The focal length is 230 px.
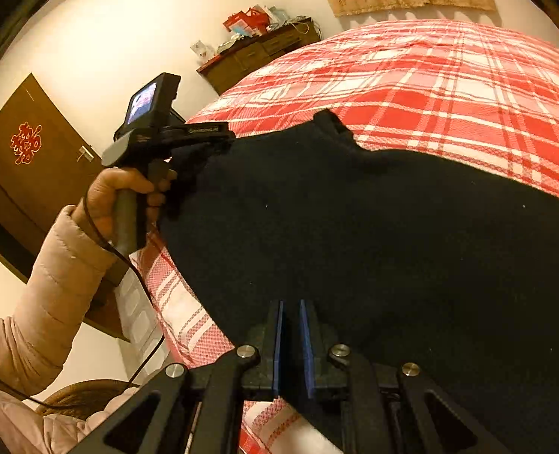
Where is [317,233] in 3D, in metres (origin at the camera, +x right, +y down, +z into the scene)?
(0.023, 0.004, 0.139)

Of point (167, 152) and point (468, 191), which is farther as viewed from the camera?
point (167, 152)

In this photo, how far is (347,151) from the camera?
0.153 metres

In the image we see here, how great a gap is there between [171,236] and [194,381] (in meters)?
0.178

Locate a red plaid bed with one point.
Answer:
[454,84]

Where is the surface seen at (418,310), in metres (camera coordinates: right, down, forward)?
(0.069, 0.040, 0.094)

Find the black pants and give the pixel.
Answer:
(379, 242)

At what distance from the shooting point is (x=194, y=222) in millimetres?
205

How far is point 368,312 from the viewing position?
0.344ft

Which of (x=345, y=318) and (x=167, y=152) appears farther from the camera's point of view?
(x=167, y=152)

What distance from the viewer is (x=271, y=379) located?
0.061 meters

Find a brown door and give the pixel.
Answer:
[35, 163]

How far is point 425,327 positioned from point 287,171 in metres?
0.141

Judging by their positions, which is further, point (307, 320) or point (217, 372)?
point (307, 320)

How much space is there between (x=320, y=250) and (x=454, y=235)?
7.9cm

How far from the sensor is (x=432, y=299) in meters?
0.093

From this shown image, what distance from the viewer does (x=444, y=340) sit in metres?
0.080

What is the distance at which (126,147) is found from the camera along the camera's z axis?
0.173 metres

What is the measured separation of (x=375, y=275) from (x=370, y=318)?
2.3cm

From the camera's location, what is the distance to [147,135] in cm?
18.7
